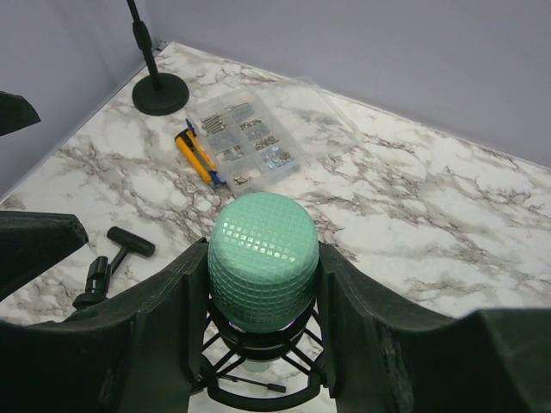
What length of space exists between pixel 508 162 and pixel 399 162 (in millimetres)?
209

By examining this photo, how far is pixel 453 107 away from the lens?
0.618 metres

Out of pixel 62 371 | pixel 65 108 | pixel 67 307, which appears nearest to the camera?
pixel 62 371

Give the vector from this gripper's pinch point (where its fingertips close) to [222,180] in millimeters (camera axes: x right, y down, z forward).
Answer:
(-83, -65, 395)

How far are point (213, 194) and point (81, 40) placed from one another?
37.9cm

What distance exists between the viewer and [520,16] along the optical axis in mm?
471

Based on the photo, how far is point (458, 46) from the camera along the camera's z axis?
1.750 feet

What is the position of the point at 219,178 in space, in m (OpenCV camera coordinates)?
(-0.093, -0.048, 0.545)

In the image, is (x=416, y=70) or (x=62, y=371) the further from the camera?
(x=416, y=70)

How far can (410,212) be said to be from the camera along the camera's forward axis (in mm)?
558

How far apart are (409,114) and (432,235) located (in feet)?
0.872

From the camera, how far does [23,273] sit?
0.109 metres

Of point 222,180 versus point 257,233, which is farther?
point 222,180

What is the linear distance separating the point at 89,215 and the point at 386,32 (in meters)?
0.571

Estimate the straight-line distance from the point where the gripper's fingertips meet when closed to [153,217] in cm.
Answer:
43.0

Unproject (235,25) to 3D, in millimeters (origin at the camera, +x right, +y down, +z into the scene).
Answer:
(-86, -371, 680)

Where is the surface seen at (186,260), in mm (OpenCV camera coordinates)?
(-32, 18, 117)

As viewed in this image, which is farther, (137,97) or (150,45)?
(137,97)

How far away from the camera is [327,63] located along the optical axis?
2.164 ft

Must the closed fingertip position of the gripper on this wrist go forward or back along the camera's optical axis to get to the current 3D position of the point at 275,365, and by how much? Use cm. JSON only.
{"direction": "forward", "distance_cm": 28.3}

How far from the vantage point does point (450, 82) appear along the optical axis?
585 mm

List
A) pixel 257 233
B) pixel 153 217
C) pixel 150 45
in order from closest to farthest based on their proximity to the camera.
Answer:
1. pixel 257 233
2. pixel 153 217
3. pixel 150 45

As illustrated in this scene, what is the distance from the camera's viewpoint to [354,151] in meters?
0.622

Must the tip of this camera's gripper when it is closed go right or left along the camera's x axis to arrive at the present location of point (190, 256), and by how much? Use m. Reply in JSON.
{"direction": "left", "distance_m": 0.025}

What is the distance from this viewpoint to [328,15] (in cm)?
58.5

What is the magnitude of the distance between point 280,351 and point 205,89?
0.646m

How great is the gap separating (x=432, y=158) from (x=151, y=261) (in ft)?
1.692
